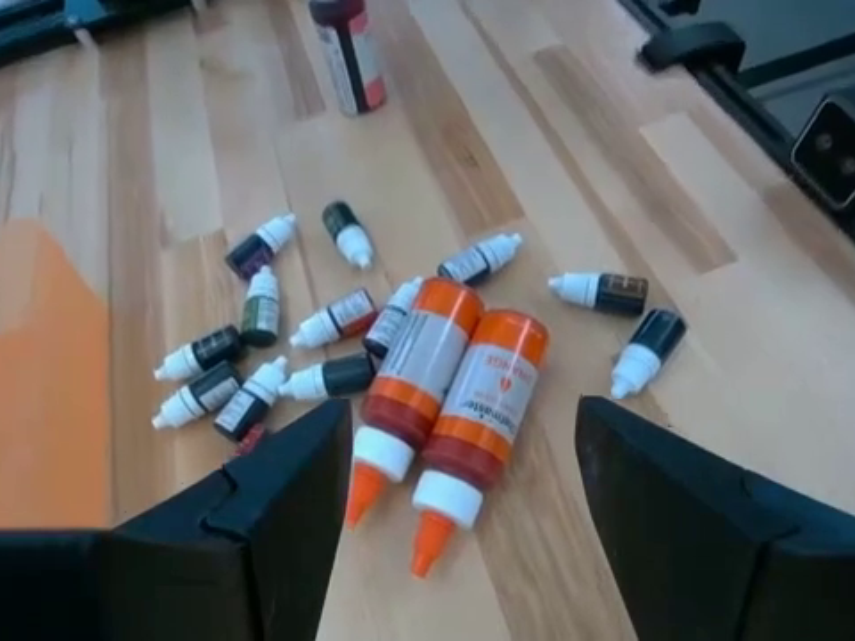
In camera coordinates, the white cap at 444,495 has a depth of 0.23 m.
Width-wise, the orange bottle at 492,389 comes in at 0.03 m.
Tip to tip, the orange bottle at 492,389 measures about 0.12 m.
